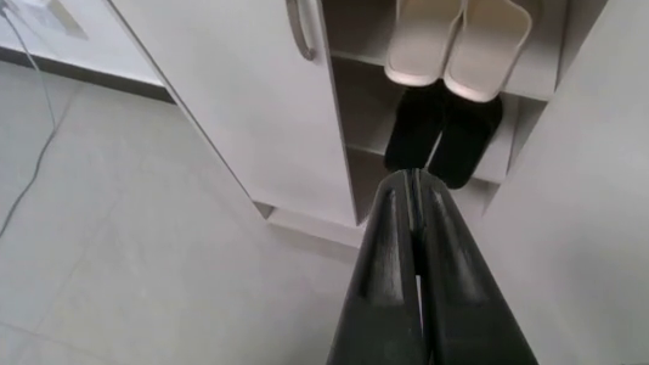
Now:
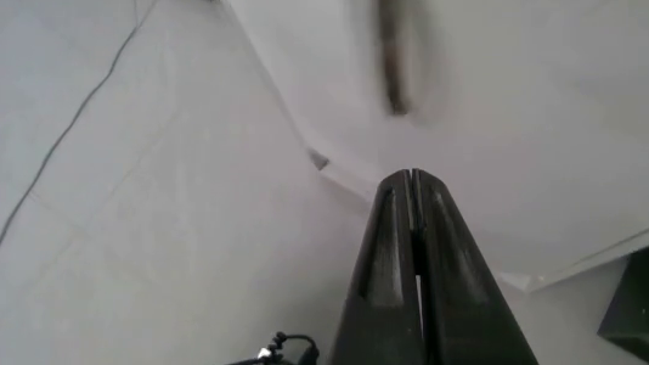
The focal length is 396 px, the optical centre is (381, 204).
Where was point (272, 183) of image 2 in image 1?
[224, 241]
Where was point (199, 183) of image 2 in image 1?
[153, 257]
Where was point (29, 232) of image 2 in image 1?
out of view
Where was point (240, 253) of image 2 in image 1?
[207, 310]
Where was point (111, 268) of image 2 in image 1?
[75, 360]
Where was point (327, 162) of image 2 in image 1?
[274, 208]
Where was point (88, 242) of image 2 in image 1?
[44, 342]
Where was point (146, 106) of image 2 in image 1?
[81, 199]
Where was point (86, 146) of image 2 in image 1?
[23, 250]
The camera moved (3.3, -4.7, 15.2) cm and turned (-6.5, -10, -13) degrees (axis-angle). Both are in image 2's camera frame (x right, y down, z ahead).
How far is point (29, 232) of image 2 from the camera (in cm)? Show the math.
Same point in image 1: out of view, so can't triangulate
Depth by eye ≈ 100.0 cm
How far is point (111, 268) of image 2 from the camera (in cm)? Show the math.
Same point in image 1: (75, 360)
Lens distortion: small
With the camera's turn undone = (75, 360) rotated by (6.5, 10, 13) degrees = (161, 241)
Parallax in x = 161 − 111 = 50 px
Pixels from centre = 161 − 381 = -220 px
Depth = (focal length × move right − pixels from centre × move ahead) / parallax = (396 × 3.3 − (-220) × 15.2) / 50 = (1306.8 − (-3344)) / 50 = 4650.8 / 50 = 93.0 cm
